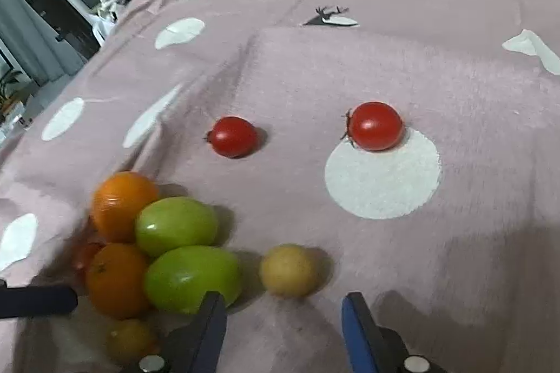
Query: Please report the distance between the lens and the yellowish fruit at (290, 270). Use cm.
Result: 14.6cm
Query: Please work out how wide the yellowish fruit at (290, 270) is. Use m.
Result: 0.027m
